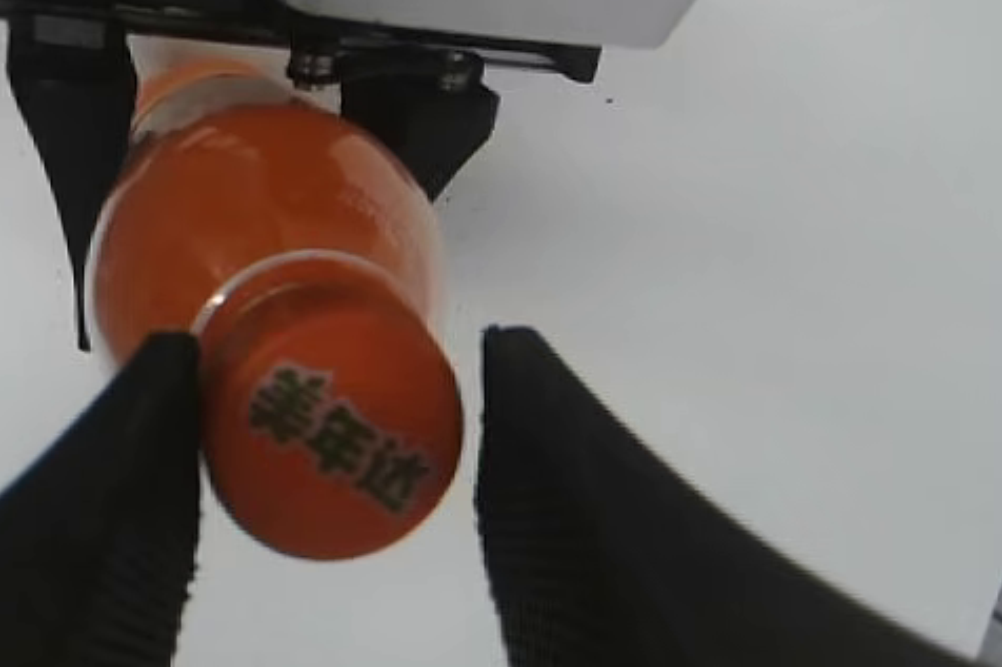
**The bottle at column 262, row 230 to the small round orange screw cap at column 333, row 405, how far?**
Close to 0.039 meters.

